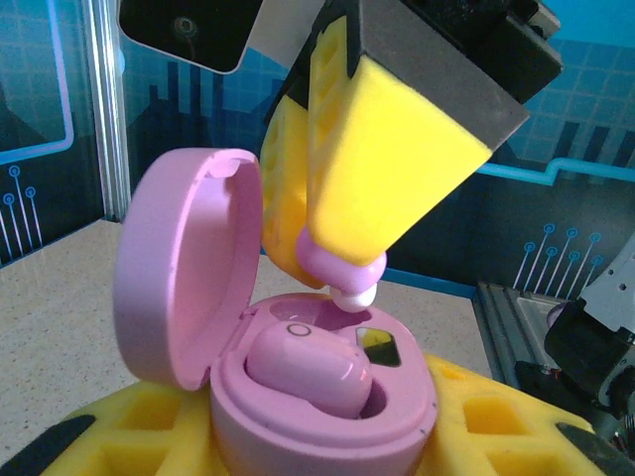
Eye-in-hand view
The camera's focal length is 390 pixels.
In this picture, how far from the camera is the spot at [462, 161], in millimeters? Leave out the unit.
78
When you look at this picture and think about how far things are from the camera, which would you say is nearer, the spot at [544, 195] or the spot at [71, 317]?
spot at [71, 317]
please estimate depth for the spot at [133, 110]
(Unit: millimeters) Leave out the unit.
715
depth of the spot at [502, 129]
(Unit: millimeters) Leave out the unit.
86
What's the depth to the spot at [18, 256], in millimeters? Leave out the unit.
610
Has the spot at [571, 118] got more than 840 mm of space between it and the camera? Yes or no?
no
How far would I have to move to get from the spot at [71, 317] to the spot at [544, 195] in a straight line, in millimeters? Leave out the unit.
712
